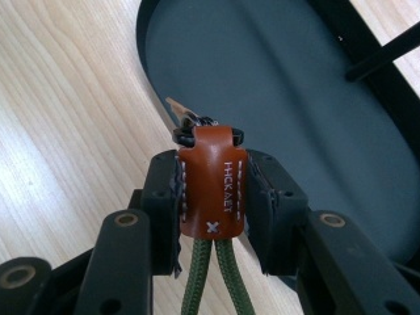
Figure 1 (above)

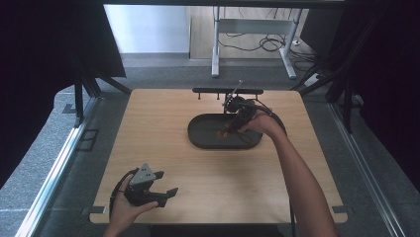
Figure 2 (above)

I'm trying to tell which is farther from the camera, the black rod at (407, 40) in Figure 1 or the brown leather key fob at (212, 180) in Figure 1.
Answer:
Looks like the black rod.
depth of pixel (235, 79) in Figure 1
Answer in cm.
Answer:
Pixel (235, 79) in Figure 1 sits about 23.7 centimetres away.
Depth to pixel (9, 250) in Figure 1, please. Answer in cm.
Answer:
22.2 centimetres or so.
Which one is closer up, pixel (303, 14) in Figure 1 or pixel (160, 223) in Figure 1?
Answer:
Pixel (160, 223) in Figure 1.
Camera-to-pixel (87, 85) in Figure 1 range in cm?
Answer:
I'd say 23.2 centimetres.
